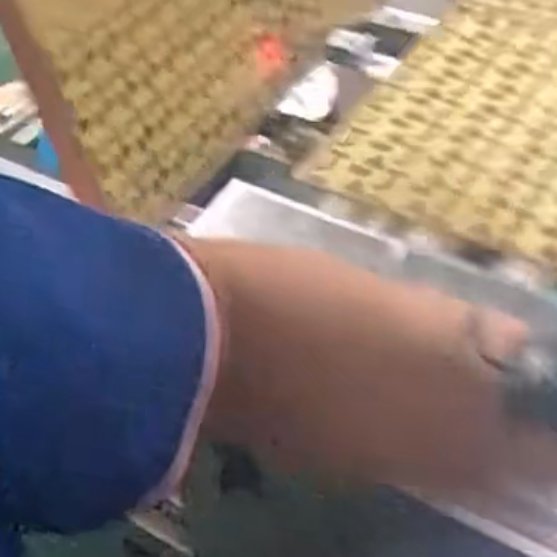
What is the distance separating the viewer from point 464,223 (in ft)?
2.497

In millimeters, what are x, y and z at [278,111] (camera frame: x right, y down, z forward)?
(0, -202, 1160)

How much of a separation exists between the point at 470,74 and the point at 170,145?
338mm

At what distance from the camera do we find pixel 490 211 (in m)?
0.765

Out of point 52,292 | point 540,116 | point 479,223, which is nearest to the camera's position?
point 52,292

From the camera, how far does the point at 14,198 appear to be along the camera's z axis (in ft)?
1.162

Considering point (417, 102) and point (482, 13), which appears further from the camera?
point (482, 13)

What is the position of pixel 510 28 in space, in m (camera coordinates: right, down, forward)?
(0.228, -0.245, 0.933)

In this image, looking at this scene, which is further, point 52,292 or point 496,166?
point 496,166

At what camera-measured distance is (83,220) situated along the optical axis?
36.3cm

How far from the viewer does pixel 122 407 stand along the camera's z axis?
392mm

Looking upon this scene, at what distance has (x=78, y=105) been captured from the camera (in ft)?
3.163

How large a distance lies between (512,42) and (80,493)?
0.676 metres

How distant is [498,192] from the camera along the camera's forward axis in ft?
2.544

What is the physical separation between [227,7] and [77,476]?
2.611ft

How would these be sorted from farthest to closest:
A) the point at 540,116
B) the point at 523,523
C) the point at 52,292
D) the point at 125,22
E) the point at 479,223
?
the point at 125,22 > the point at 540,116 > the point at 479,223 > the point at 523,523 > the point at 52,292

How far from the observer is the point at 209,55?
1080 millimetres

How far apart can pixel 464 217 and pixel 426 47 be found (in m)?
0.242

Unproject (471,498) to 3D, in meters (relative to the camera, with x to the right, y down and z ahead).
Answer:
(0.109, 0.123, 0.553)

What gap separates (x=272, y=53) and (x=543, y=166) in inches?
19.05

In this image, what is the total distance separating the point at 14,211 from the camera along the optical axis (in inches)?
13.97

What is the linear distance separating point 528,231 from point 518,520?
0.266m

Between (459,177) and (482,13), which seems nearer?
(459,177)
